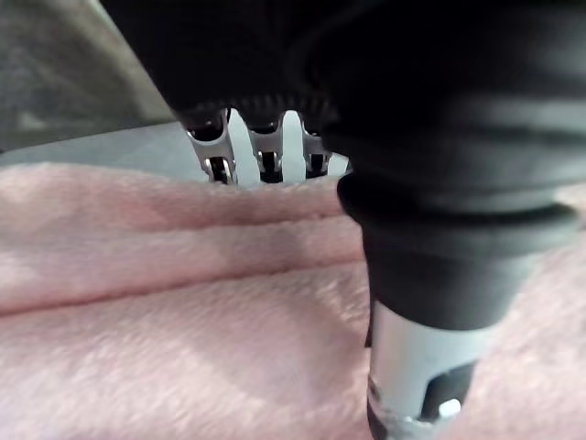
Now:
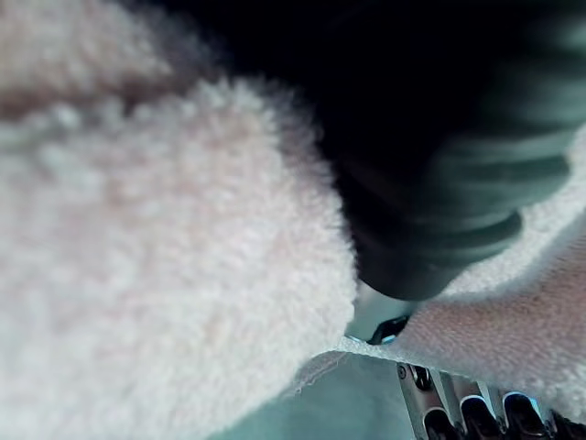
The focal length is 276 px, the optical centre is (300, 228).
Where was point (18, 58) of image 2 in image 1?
out of view
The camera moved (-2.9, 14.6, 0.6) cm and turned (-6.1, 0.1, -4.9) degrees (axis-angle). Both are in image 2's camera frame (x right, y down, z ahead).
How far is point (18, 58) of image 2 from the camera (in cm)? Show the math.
In image 1: out of view, so can't triangulate
Depth: about 4.0 cm
